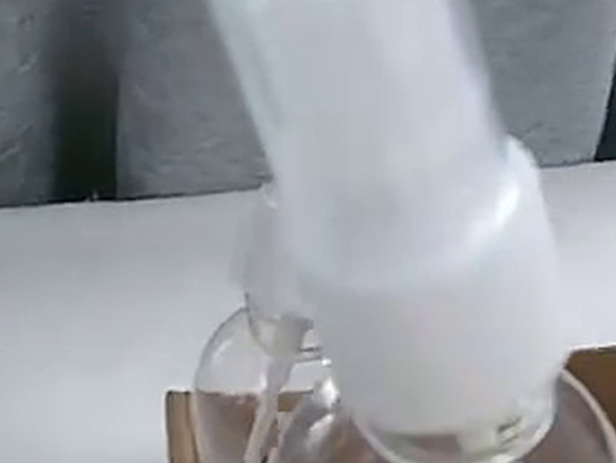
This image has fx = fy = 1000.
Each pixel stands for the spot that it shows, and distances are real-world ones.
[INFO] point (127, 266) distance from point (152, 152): 5.0 cm
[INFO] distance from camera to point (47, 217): 41.1 cm
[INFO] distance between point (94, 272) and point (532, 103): 19.5 cm
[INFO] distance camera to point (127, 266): 38.5 cm
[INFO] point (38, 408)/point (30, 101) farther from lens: point (30, 101)
